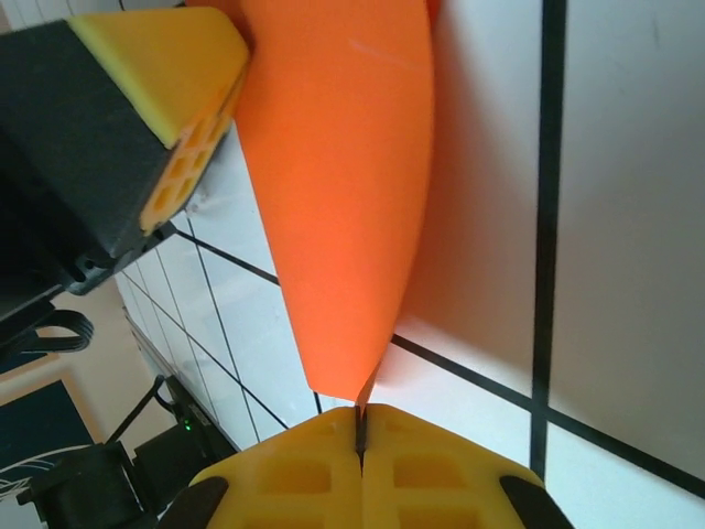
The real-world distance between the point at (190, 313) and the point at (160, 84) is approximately 23.5 cm.
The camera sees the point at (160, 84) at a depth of 10.7 cm.
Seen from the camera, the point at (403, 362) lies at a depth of 12.7 cm.
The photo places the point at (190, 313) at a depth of 31.7 cm.
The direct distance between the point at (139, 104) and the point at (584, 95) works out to 9.7 cm.
